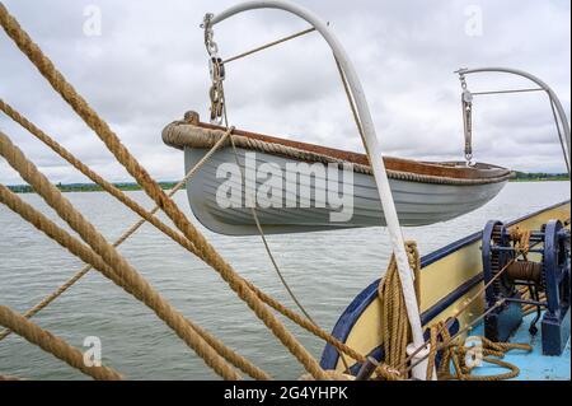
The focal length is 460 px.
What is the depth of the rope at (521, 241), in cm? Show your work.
Opposite edges: (518, 226), (518, 254)
Physical size ≈ 25.7 cm
Apparent size = 254 − 226 = 28 px
Distance = focal length × physical size / apparent size = 460 × 25.7 / 28 = 422.2 cm
